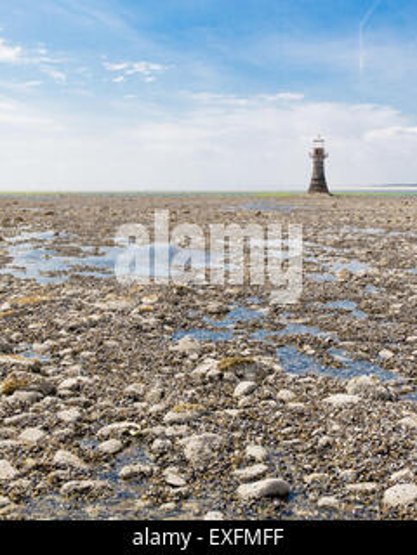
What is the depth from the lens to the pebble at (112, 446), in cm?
445.3
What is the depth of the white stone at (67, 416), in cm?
503.1
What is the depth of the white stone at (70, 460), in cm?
420.5
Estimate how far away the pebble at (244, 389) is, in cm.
566.6
